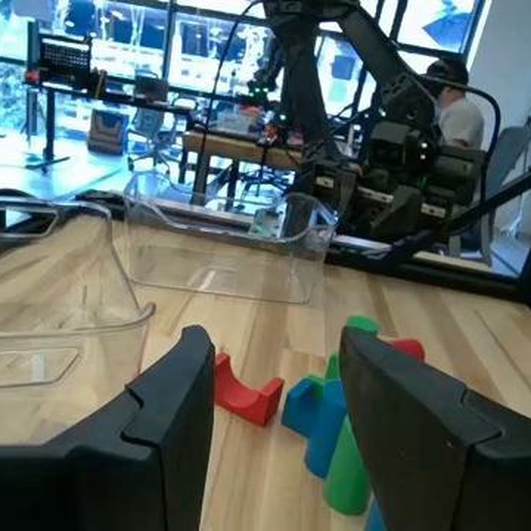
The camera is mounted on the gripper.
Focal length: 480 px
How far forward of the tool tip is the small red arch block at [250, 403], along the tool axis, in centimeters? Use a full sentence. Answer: Along the gripper's pointing direction, the small red arch block at [250, 403] lies ahead of the fingertips by 21.7 cm.
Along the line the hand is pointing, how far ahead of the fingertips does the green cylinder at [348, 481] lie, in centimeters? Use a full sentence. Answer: Along where the gripper points, the separation between its tips and the green cylinder at [348, 481] is 13.5 cm.
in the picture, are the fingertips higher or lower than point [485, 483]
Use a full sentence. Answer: In the picture, the fingertips appear higher than point [485, 483].
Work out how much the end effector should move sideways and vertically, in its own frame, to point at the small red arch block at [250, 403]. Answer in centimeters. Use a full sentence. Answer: The gripper should go 0.2 cm to the right and 16.8 cm down.
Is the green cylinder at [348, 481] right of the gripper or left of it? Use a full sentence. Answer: Compared with the jaws, the green cylinder at [348, 481] is off to the right.
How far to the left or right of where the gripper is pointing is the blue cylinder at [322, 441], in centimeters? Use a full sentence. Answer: The left-right offset of the blue cylinder at [322, 441] with respect to the end effector is 5.0 cm to the right.
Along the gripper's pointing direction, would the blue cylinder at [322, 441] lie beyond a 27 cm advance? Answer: No
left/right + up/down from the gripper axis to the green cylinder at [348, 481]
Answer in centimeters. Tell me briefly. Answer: You'd move 6.0 cm to the right and 16.7 cm down.
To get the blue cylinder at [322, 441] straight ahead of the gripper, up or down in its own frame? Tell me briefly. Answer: Shift down.
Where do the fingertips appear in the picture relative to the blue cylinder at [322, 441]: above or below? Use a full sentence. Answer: In the picture, the fingertips are above the blue cylinder at [322, 441].
